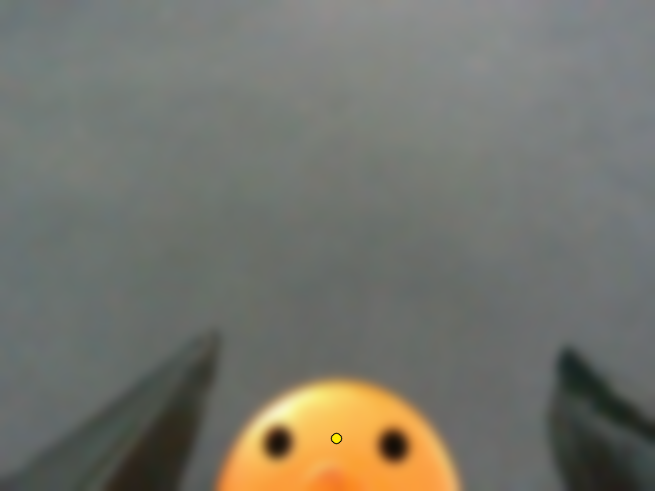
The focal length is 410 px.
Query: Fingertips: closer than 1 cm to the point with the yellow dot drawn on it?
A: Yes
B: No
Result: B
